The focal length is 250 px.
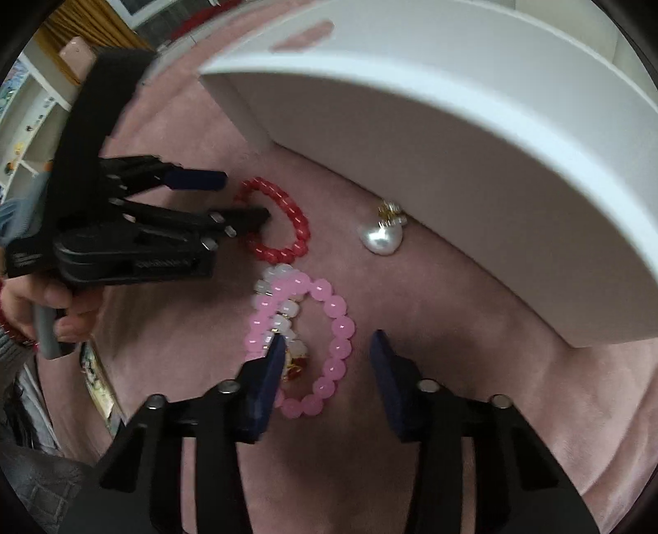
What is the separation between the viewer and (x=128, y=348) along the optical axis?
0.161m

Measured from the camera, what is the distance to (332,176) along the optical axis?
0.164m

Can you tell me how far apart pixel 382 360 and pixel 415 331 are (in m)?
0.030

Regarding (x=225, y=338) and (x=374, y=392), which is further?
(x=225, y=338)

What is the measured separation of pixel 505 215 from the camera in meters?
0.069

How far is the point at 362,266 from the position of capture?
0.447 ft

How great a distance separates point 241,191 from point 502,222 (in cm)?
17.4

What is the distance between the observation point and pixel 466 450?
0.281 ft

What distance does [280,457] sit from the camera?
0.108 m

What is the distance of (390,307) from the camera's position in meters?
0.124

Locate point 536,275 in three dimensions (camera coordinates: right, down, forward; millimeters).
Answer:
(85, 1, 78)

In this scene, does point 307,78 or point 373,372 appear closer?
point 307,78

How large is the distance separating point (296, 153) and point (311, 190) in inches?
1.71

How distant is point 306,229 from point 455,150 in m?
0.105

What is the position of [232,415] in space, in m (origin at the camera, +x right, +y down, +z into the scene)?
(-0.031, 0.045, 0.067)

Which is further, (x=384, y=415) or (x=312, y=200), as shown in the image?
(x=312, y=200)

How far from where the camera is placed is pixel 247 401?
73 millimetres

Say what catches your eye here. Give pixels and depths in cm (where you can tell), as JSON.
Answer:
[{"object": "bin wall", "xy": [452, 136], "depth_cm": 5.7}, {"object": "pearl earring", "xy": [380, 238], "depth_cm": 13.5}, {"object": "red bracelet", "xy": [283, 217]}, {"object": "phone", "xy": [96, 377]}, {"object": "white bead strand", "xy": [281, 310]}, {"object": "pink bead bracelet", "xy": [328, 305]}]
